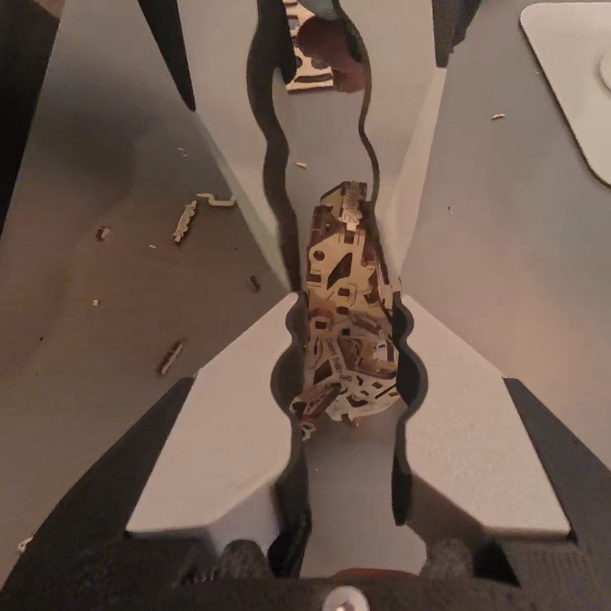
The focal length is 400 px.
Prompt: Say the depth of pixel <440, 432>. Report lengths in inches. Leave out the unit.
Response: 2.9

Prompt: Does pixel <484, 548> fall at a range of less than 1in from the camera?
Response: No

Prompt: In three-dimensional space, how far apart are pixel <351, 296> and pixel <208, 217>? Report lengths in inches. Leave out the unit.
Response: 6.2

Prompt: If you stretched a string from pixel <48, 185> straight to pixel <366, 336>, how long would it be? Report lengths in inches. Leave out the unit.
Response: 9.8

Prompt: Pixel <366, 336> and pixel <208, 217>: which is further from the camera?
Response: pixel <208, 217>

Prompt: Tell me the distance from the viewpoint to pixel <351, 296>. Report lengths in inches. Leave out the unit.
Response: 5.6

Prompt: Work out how far pixel <48, 185> is from the camera's viewpoint. Report lengths in inches. Leave out the unit.
Response: 11.3

Prompt: depth of pixel <407, 320>
Report lengths in inches. Leave out the unit.
Response: 4.5

